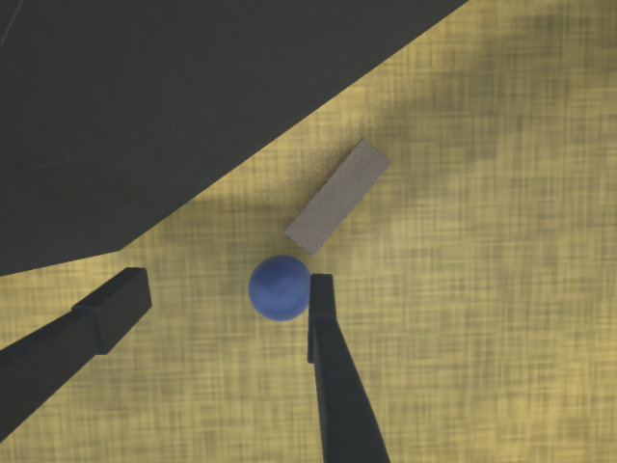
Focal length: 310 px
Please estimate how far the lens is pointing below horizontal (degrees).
About 86°
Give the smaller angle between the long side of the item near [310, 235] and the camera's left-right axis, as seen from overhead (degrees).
About 50°
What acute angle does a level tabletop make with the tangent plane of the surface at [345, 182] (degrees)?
About 0°
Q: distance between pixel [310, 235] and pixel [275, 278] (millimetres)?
About 36 millimetres
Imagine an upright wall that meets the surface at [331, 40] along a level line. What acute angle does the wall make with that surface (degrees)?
About 0°
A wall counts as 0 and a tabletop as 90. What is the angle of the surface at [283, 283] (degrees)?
About 68°
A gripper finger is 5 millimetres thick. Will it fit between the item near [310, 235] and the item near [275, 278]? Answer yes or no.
Yes
